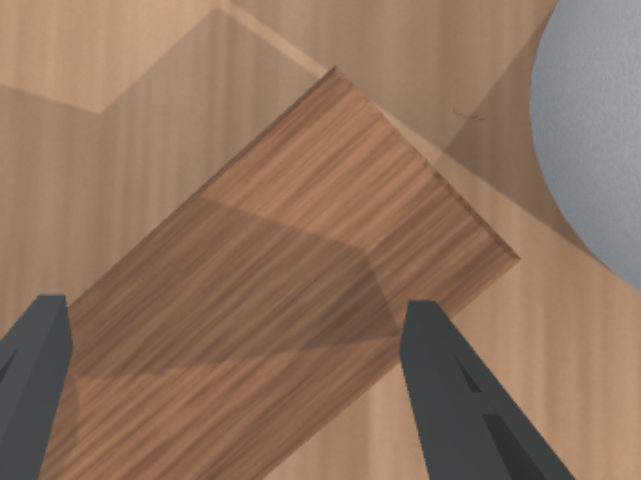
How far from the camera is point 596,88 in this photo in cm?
8.8

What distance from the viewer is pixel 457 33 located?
12.0 cm

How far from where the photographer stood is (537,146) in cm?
11.8

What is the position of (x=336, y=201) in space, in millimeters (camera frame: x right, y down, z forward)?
(2, -6, 100)

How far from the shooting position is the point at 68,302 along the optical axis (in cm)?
12.5

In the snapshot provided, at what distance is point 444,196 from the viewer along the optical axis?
9.9 centimetres

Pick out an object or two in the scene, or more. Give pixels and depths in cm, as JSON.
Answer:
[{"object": "block", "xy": [243, 334], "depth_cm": 10.1}]

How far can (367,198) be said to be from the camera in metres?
0.100

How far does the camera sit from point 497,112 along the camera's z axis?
120 mm

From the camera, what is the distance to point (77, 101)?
124 mm
